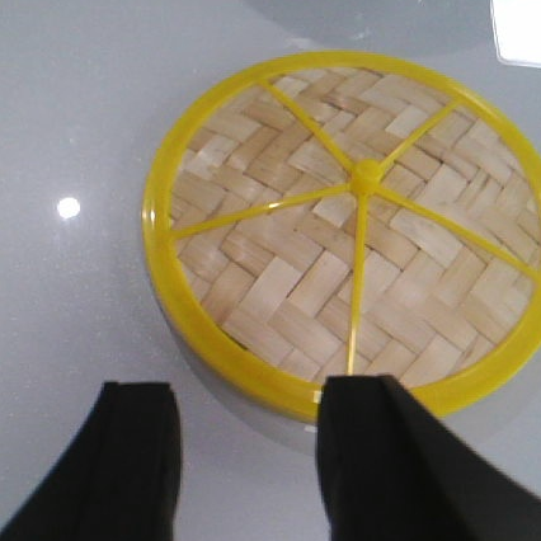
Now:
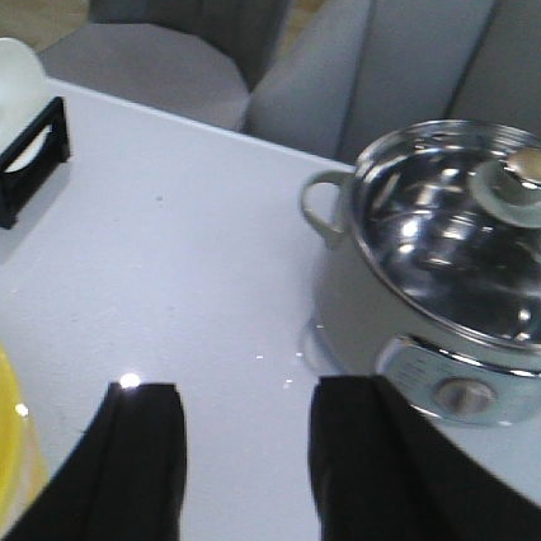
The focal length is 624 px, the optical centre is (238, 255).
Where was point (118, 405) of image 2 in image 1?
on the gripper
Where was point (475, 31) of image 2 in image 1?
out of view
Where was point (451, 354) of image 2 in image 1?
out of view
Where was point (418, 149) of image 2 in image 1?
out of view
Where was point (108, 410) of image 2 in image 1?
on the gripper
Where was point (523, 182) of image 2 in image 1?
out of view
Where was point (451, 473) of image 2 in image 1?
on the gripper
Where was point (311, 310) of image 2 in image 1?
out of view
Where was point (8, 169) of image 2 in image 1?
out of view
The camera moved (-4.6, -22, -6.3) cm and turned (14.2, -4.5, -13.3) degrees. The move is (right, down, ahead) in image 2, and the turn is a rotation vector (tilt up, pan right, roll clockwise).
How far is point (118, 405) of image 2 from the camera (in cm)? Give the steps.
Same point in image 1: it moves with the camera, so can't triangulate
Depth by eye ≈ 10.4 cm
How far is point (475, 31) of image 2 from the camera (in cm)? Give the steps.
Same point in image 1: out of view, so can't triangulate
Depth by eye ≈ 78.4 cm
